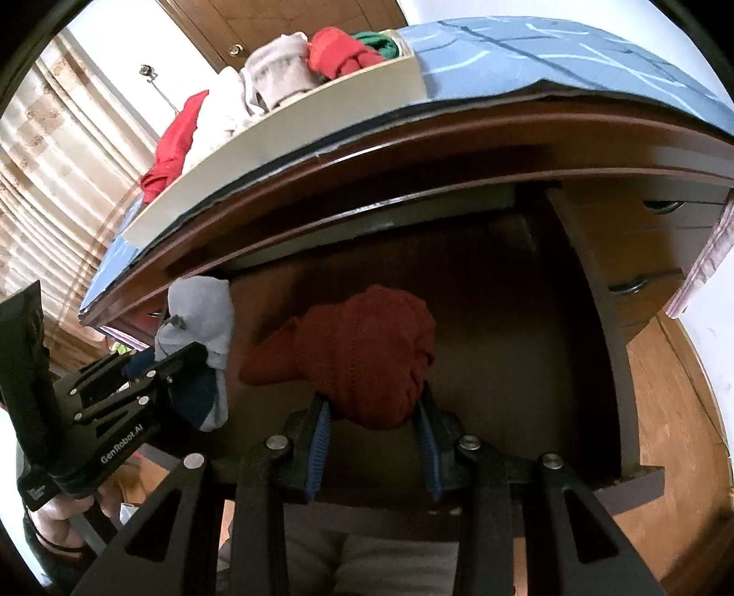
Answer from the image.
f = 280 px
Give the depth of the open drawer @ 610,366 relative to the camera. Roughly is fine.
Answer: 3 in
Give the depth of the point at 406,244 relative to the camera. Roughly is fine.
Answer: 10 in
Give the depth of the point at 364,334 relative to the camera. Roughly is fine.
Answer: 4 in
Give the depth of the point at 336,146 relative to the camera. Roughly is fine.
Answer: 5 in
Give the depth of the point at 548,305 relative to the camera. Roughly is fine.
Answer: 7 in
